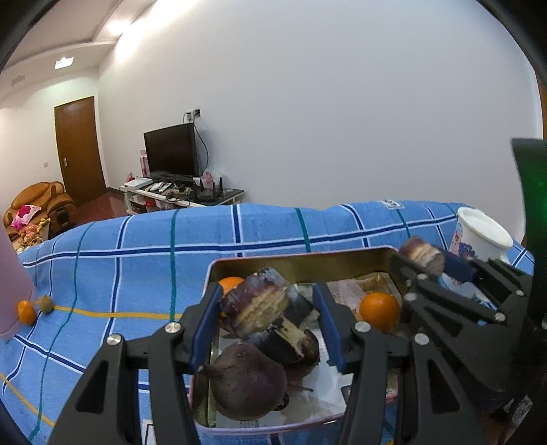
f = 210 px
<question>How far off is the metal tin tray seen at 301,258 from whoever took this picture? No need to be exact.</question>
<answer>20 centimetres.</answer>
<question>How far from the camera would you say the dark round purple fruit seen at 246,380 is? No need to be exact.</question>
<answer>9 centimetres.</answer>
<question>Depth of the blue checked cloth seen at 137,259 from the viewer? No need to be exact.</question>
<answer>21 centimetres.</answer>
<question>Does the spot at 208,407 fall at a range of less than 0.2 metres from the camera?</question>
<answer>Yes.</answer>
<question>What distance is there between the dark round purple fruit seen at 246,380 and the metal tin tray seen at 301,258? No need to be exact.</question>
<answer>13 centimetres.</answer>
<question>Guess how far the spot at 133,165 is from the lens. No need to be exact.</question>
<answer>231 centimetres.</answer>
